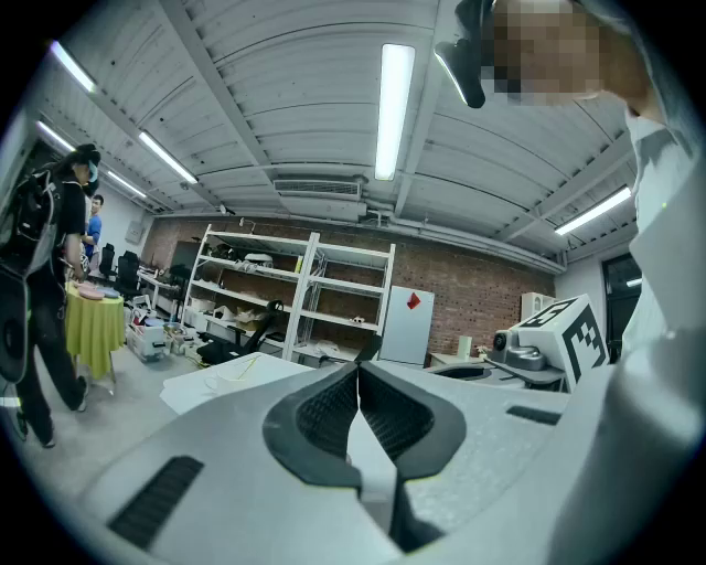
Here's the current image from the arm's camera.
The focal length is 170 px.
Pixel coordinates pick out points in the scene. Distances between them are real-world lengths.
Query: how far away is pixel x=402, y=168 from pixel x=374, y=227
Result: That's roughly 1.06 m.
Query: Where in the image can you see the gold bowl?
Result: I can't spot any gold bowl.
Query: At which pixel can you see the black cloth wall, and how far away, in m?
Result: I can't find the black cloth wall in this picture.
